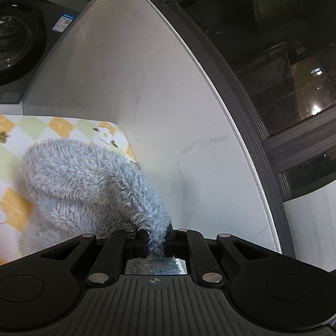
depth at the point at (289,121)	47.9 cm.
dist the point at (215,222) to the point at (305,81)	50.4 cm.
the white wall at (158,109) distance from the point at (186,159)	15.1 cm.
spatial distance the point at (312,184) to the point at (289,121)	19.9 cm.
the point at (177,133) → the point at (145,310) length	45.3 cm.
